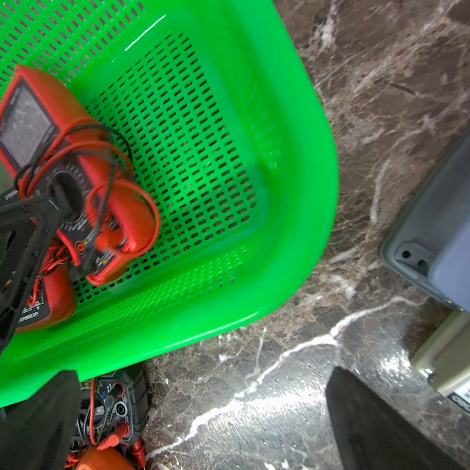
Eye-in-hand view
Find the depth of the red multimeter near <72, 163>. (in cm) Answer: About 21.7 cm.
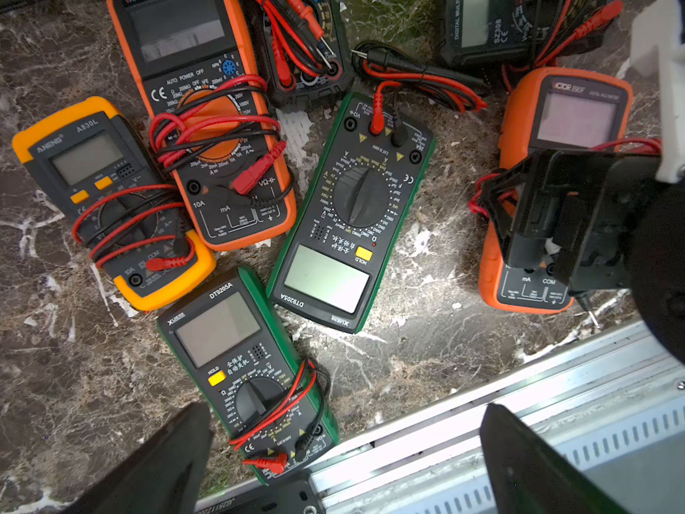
Find the depth of the green-cased meter near <245, 356>. (in cm) Answer: About 23.6 cm.
